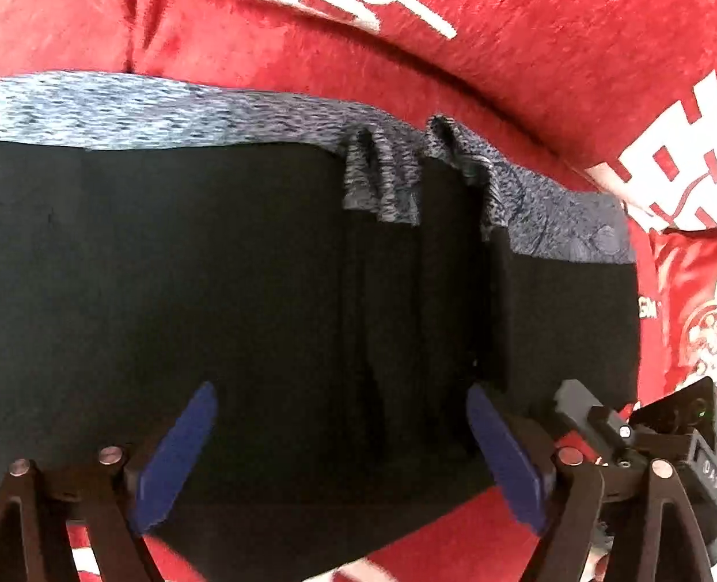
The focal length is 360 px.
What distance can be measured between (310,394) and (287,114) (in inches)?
4.77

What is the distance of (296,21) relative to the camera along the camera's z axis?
6.35 inches

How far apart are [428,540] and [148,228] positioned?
0.212m

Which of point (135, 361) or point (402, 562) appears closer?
point (135, 361)

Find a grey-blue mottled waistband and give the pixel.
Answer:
(67, 114)

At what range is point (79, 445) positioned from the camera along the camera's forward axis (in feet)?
0.321

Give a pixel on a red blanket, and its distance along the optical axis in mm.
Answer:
(539, 7), 117 mm

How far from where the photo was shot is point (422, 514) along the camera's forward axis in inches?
5.91

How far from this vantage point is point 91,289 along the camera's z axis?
10.9cm

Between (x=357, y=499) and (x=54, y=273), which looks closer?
(x=54, y=273)

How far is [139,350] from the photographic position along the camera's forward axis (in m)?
0.115

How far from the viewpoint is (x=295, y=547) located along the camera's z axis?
0.411 ft

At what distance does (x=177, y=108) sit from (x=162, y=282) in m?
0.077

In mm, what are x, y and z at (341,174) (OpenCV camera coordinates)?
(-7, -52, 153)

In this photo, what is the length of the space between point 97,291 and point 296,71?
0.148 metres

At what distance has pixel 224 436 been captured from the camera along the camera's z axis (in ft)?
0.402

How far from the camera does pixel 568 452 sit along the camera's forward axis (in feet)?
0.226

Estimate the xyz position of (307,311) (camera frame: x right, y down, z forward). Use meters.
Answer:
(-0.020, 0.008, 0.141)
